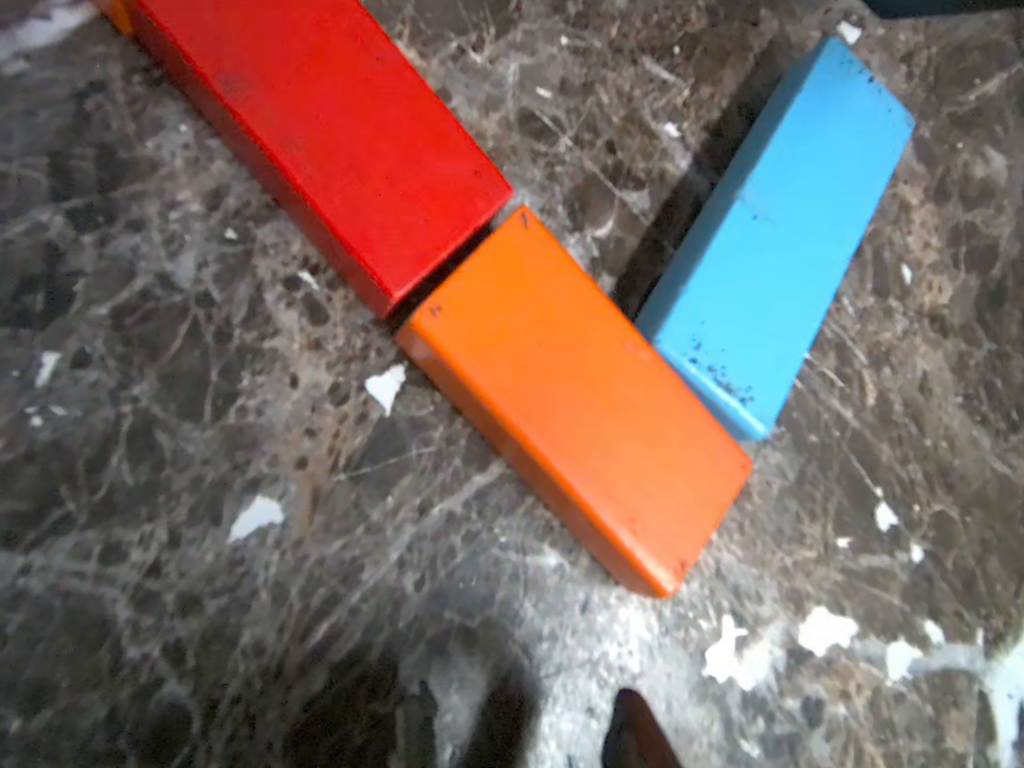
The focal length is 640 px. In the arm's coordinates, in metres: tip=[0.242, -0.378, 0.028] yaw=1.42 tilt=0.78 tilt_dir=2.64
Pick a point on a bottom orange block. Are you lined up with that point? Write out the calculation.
Bottom orange block: pixel (521, 337)
Where the gripper would land if lowered vertically: (484, 697)
Error right in the image ≈ 0.001 m
Error up in the image ≈ 0.054 m
Image right, in the arm's axes = (cos(yaw), sin(yaw)) = (cos(1.42), sin(1.42)) = (0.150, 0.989)
Image up, in the arm's axes = (-sin(yaw), cos(yaw)) = (-0.989, 0.150)
Move = error right * image right + error up * image up = 0.001 * (0.150, 0.989) + 0.054 * (-0.989, 0.150) = (-0.053, 0.009) m
Goal = tip + move = (0.242, -0.378) + (-0.053, 0.009) = (0.189, -0.369) m
Distance to move = sqrt((-0.053)^2 + 0.009^2) = 0.054 m
Lined up (within 0.02 m)? 0.054 >= 0.02, so no
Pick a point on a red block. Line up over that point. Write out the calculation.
Red block: pixel (266, 39)
Where the gripper would land if lowered vertically: (484, 697)
Error right in the image ≈ -0.042 m
Error up in the image ≈ 0.095 m
Image right, in the arm's axes = (cos(yaw), sin(yaw)) = (cos(1.42), sin(1.42)) = (0.150, 0.989)
Image up, in the arm's axes = (-sin(yaw), cos(yaw)) = (-0.989, 0.150)
Move = error right * image right + error up * image up = -0.042 * (0.150, 0.989) + 0.095 * (-0.989, 0.150) = (-0.100, -0.027) m
Goal = tip + move = (0.242, -0.378) + (-0.100, -0.027) = (0.142, -0.405) m
Distance to move = sqrt((-0.100)^2 + (-0.027)^2) = 0.104 m
Already lined up (within 0.02 m)? 0.104 >= 0.02, so no
